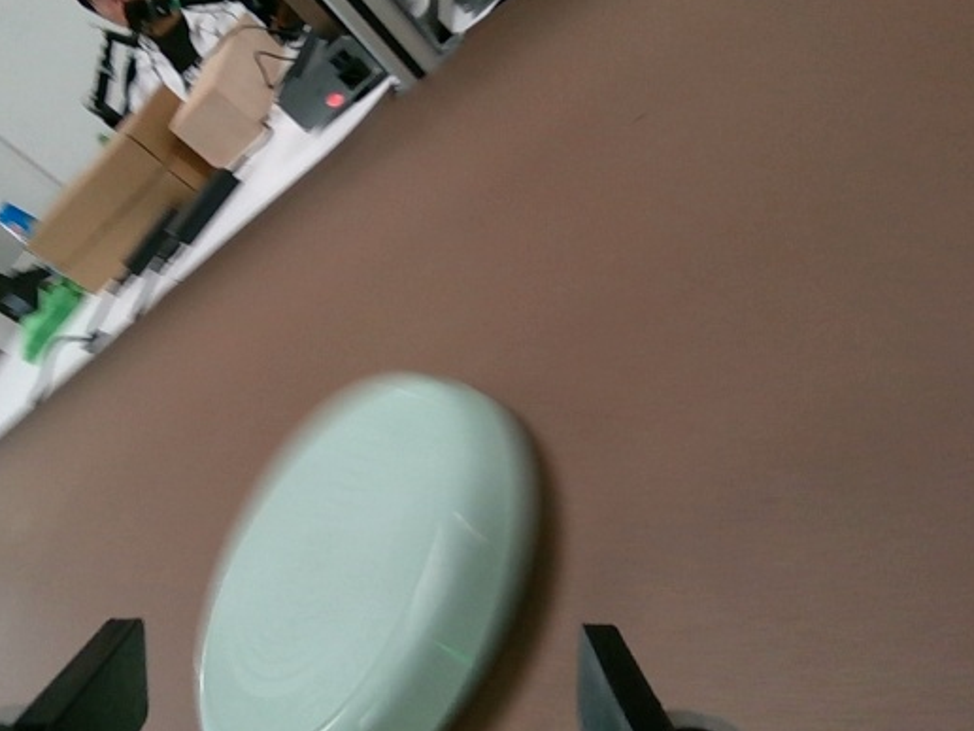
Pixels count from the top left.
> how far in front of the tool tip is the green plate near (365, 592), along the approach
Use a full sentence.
The approach depth from the fingertips to the green plate near (365, 592) is about 9.1 centimeters.
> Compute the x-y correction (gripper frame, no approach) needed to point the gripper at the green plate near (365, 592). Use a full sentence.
To center the green plate near (365, 592) on the tool axis, the gripper moves 0.6 centimeters left and 2.7 centimeters down.
